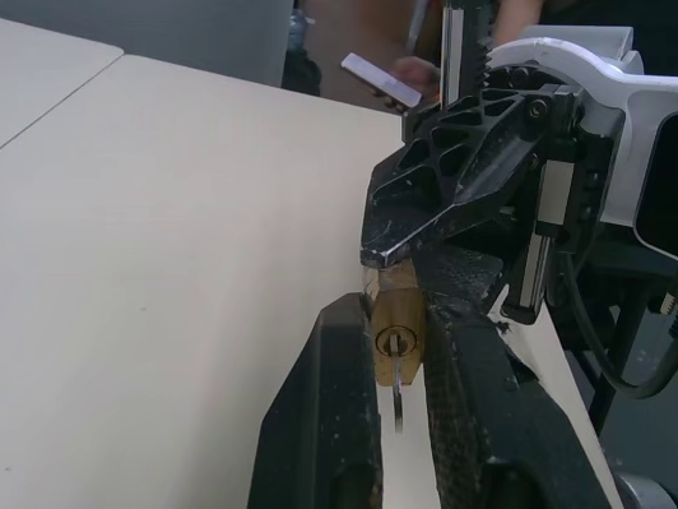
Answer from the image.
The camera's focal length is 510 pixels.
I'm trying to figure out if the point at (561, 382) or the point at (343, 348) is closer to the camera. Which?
The point at (343, 348).
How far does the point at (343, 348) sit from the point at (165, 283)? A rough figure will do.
24 centimeters.
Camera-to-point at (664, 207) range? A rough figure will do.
14 centimeters.
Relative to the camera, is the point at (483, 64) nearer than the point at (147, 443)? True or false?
True.
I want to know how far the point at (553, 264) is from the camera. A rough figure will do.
15 centimeters.
